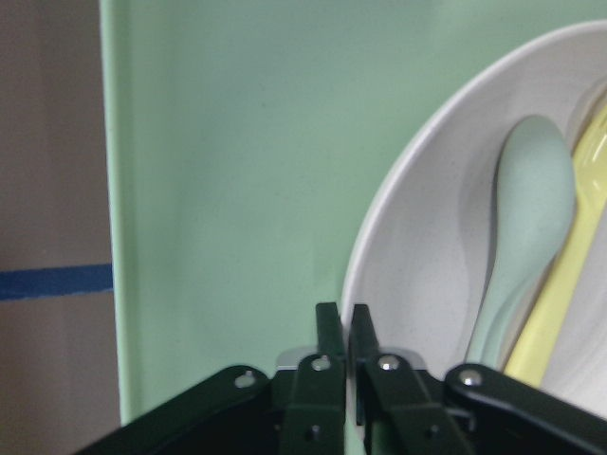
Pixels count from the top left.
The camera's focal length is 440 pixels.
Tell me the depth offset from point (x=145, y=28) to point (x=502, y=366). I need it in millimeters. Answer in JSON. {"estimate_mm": 64}
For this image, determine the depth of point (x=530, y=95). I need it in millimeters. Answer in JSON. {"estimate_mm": 170}
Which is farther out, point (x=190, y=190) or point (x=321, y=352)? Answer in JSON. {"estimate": "point (x=190, y=190)"}
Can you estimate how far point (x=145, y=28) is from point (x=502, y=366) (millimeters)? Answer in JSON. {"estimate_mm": 200}
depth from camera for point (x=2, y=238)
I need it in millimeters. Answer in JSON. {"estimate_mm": 145}
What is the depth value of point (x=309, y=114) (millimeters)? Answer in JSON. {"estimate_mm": 163}
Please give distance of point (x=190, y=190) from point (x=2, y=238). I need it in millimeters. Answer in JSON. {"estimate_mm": 62}
